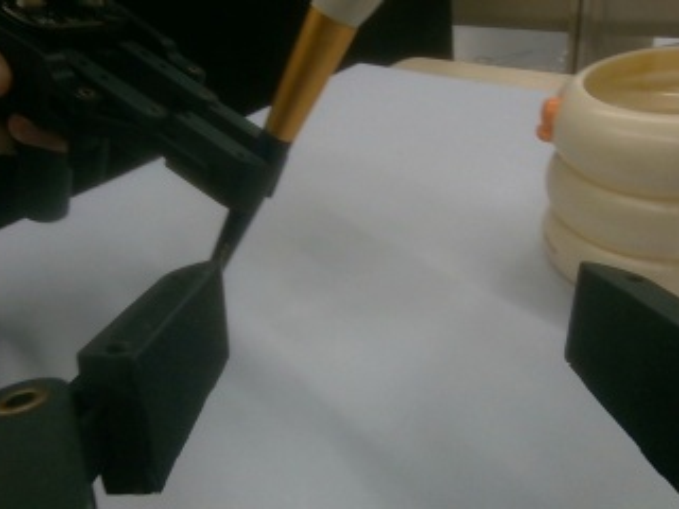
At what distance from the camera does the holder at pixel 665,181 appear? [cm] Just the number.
17
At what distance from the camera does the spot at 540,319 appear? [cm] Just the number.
23
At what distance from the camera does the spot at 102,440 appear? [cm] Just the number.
7
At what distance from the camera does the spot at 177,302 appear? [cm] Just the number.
8
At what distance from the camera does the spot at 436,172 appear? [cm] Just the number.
37
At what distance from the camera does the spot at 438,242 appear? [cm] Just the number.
30
